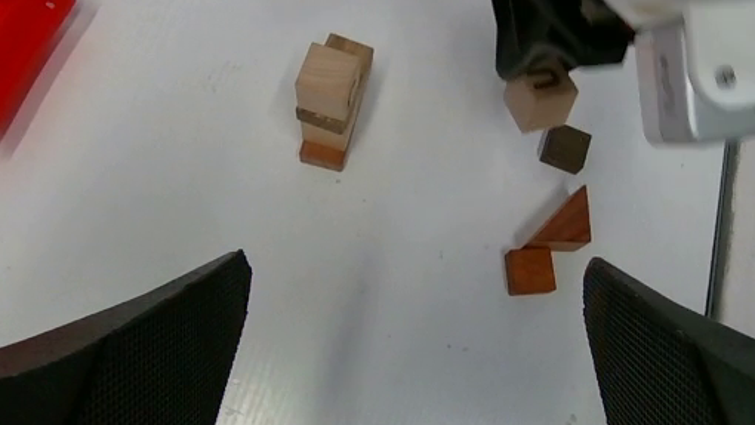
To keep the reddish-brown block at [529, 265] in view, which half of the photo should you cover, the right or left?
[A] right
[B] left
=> [B]
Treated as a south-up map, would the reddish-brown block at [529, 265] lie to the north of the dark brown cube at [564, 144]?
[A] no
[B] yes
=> [B]
